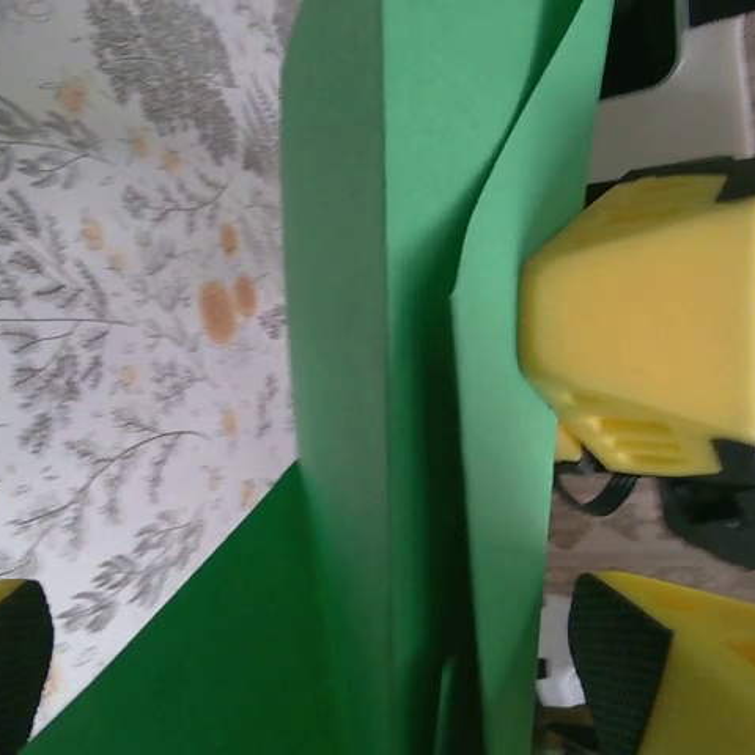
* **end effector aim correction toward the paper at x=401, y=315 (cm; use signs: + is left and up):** [-1.1, 4.5]
